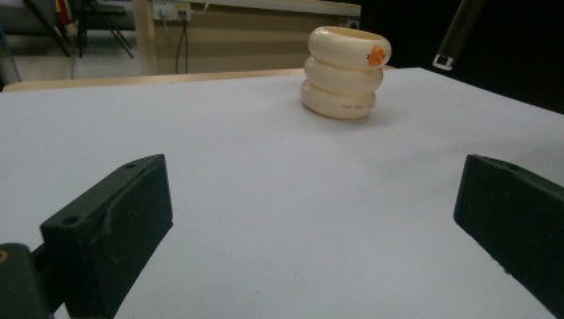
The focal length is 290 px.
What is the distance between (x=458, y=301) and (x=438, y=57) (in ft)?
0.73

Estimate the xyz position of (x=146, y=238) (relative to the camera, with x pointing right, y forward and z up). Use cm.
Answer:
(-3.6, 7.7, -2.1)

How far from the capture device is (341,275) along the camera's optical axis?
0.17 meters

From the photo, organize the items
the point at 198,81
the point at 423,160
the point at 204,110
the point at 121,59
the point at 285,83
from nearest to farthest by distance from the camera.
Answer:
the point at 423,160 → the point at 204,110 → the point at 198,81 → the point at 285,83 → the point at 121,59

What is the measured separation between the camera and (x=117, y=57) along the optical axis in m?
2.80

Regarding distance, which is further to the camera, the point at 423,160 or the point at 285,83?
the point at 285,83

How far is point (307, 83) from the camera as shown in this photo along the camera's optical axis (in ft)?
1.25

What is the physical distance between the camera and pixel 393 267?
184 millimetres

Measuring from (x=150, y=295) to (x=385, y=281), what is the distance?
13.3cm

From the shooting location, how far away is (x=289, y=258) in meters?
0.18

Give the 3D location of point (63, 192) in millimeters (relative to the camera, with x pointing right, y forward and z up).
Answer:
(-155, 203, -23)

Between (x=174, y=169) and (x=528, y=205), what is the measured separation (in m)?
0.23

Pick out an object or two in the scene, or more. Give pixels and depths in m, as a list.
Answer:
- cup (343, 72): 0.343 m

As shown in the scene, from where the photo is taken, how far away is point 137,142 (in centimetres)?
27.1

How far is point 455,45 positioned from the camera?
0.890 feet

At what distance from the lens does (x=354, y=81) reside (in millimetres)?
343

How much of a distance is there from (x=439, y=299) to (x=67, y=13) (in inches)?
169.54

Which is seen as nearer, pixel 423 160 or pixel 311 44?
pixel 423 160
